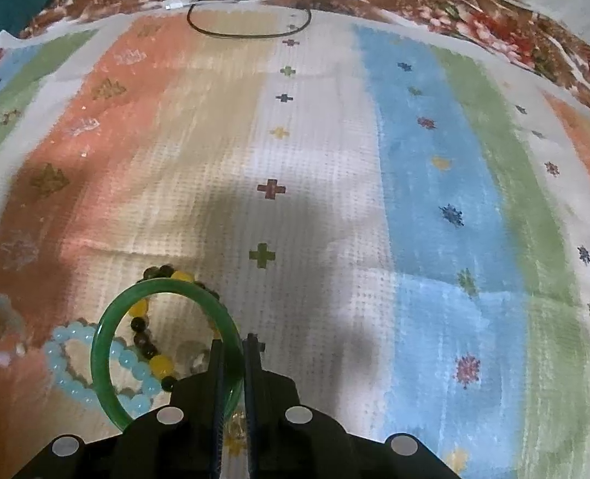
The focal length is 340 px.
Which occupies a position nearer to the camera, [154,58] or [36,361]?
[36,361]

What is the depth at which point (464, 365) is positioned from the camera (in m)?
0.180

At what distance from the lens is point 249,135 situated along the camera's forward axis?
262mm

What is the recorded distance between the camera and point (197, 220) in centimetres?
21.7

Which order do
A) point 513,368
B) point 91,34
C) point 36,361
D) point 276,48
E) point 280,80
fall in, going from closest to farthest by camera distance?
1. point 36,361
2. point 513,368
3. point 280,80
4. point 276,48
5. point 91,34

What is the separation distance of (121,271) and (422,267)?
195mm

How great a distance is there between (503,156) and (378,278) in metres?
0.221

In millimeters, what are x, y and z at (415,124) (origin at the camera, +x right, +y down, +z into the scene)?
(117, -109, 294)

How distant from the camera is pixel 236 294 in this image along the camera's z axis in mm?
192

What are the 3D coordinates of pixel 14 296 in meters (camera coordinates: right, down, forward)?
(-0.193, 0.036, 0.171)

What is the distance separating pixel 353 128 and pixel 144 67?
0.236 m

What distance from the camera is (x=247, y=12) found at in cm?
40.0

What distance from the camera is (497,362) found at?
183mm

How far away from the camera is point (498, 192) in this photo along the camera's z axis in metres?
0.262

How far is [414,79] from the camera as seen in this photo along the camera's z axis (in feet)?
1.123

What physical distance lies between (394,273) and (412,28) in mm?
446

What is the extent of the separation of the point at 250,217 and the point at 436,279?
130 millimetres

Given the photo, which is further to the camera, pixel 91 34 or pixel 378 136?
pixel 91 34

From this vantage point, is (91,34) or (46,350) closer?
(46,350)

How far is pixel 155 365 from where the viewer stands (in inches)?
6.54

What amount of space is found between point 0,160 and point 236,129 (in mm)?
244

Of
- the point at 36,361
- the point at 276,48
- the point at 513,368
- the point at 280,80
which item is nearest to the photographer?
the point at 36,361

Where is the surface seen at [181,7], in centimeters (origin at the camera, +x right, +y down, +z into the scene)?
(-15.4, -36.3, 40.7)
